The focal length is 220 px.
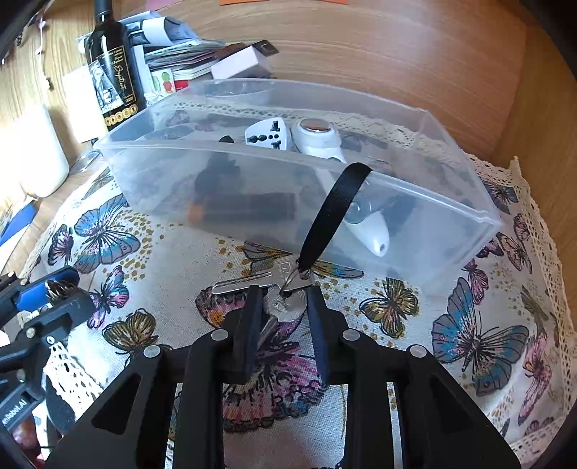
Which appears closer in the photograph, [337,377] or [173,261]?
[337,377]

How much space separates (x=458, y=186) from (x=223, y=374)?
0.159m

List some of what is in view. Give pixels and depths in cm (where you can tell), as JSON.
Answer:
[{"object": "white plug adapter", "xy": [265, 135], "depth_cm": 17.6}, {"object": "clear plastic box", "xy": [468, 202]}]

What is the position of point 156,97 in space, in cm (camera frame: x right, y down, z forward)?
(-18.8, -21.0, 24.1)

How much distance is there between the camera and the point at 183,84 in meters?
0.238

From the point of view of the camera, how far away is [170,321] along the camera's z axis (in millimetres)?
112

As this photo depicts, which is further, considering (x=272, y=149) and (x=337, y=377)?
(x=272, y=149)

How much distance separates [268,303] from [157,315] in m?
0.069

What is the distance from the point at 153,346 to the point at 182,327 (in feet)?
0.151

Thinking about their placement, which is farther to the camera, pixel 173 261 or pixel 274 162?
pixel 173 261

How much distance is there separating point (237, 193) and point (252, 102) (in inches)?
8.14

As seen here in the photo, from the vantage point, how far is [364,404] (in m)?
0.045

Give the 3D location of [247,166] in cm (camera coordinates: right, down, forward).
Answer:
(-1.6, -3.2, 9.4)

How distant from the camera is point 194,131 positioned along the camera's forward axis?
0.248m

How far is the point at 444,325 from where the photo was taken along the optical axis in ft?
0.363

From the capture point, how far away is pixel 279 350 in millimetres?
105

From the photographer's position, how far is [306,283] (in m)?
0.119

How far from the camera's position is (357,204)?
0.311ft
